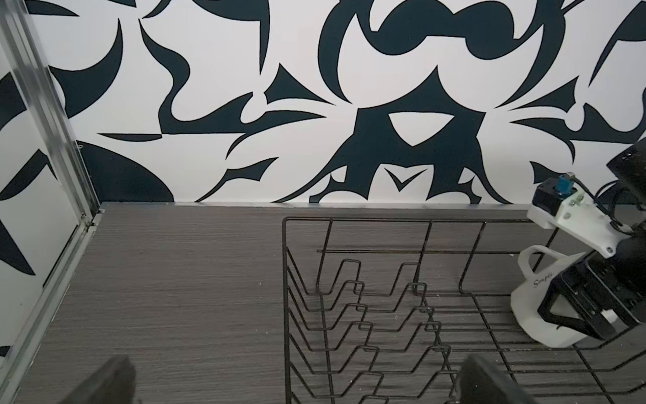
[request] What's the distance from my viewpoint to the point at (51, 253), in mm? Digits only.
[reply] 520
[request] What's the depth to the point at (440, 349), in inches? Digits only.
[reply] 18.5
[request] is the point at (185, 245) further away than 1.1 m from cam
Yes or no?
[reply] no
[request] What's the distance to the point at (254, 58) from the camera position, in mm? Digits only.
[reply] 494
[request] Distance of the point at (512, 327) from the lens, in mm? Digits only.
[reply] 520
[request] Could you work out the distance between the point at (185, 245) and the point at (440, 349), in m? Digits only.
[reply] 0.403
